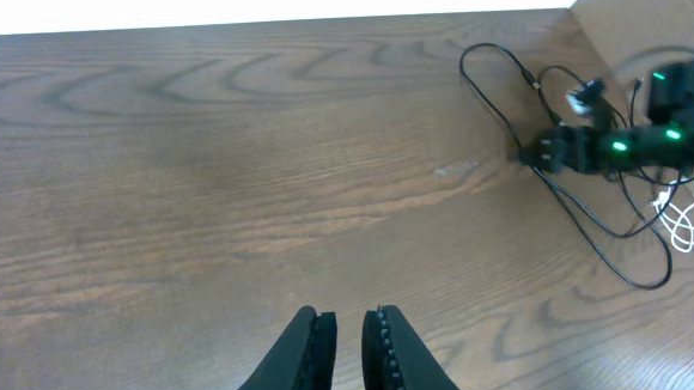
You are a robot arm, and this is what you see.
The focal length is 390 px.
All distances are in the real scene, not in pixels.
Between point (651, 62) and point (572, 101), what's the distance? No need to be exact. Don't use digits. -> Three hundred fifty-two millimetres.
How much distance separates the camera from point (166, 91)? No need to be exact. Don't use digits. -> Five hundred two millimetres.
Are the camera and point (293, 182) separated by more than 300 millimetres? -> Yes.
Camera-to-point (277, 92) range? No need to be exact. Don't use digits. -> Five hundred fifty-two millimetres.
